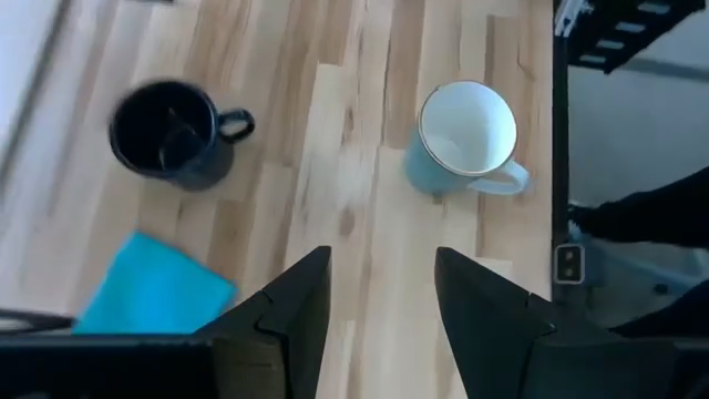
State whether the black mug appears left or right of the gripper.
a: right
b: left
b

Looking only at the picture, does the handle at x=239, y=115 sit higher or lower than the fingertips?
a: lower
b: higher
b

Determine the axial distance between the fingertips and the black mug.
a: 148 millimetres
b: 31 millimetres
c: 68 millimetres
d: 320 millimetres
d

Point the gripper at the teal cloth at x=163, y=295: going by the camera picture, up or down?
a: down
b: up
a

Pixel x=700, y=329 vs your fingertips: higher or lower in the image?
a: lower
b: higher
a

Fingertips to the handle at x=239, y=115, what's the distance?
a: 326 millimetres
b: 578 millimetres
a

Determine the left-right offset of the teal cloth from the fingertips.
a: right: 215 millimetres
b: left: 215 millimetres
b

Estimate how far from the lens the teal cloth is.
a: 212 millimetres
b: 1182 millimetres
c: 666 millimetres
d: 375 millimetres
d

